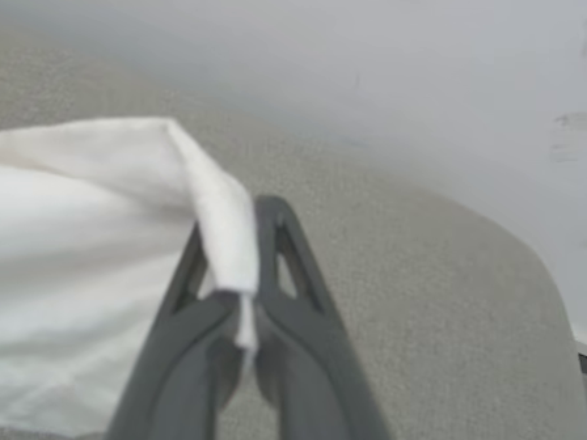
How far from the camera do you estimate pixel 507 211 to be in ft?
2.34

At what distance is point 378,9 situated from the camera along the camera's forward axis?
553mm

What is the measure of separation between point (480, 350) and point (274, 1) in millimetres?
337

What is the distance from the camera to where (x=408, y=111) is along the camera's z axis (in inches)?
24.91

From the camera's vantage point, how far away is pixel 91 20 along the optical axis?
602 millimetres

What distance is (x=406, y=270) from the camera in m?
0.45

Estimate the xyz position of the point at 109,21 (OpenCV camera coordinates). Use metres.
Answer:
(-0.179, -0.195, 0.601)

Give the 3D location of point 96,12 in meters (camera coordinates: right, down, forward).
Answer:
(-0.190, -0.202, 0.594)

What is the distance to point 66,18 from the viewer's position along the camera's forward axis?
23.84 inches

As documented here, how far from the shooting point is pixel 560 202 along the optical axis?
69.3 cm

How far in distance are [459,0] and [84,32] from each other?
13.94 inches

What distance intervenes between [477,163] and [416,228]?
0.736ft

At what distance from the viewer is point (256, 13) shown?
0.57 m

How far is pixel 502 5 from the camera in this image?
1.761ft

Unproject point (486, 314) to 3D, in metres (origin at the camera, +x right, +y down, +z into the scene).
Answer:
(0.132, 0.064, 0.455)
